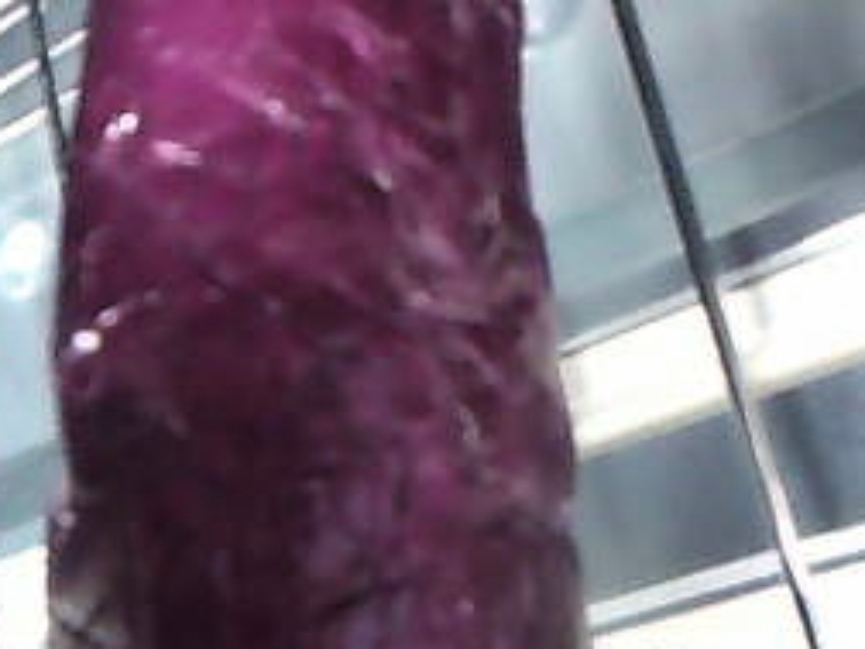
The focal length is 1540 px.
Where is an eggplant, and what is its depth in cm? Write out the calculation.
Position in the image: (320, 448)
Opposite edges: (58, 392), (553, 347)
Apparent size = √((553 − 58)² + (392 − 347)²) = 497 px
Physical size ≈ 3.8 cm
Depth = focal length × physical size / apparent size = 1540 × 3.8 / 497 = 11.8 cm
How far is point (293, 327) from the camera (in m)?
0.11
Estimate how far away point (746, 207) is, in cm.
21.2
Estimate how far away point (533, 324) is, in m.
0.12
